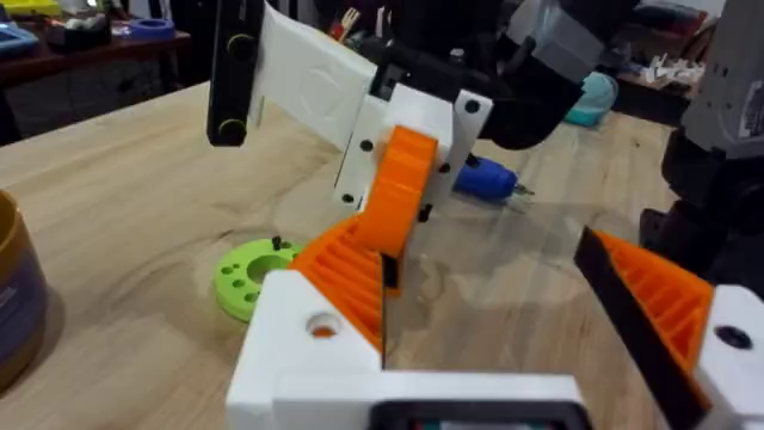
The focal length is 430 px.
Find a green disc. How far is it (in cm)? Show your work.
Position in the image: (253, 258)
Opposite edges: (222, 307), (272, 239)
Span in the image = sqrt((272 - 222)**2 + (307 - 239)**2) = 84 px
Actual span ~ 7.4 cm
Depth = focal length * actual span / span in the image = 430 * 7.4 / 84 = 37.9 cm
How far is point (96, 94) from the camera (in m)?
2.15
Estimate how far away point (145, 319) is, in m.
0.34
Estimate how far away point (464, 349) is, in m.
0.35
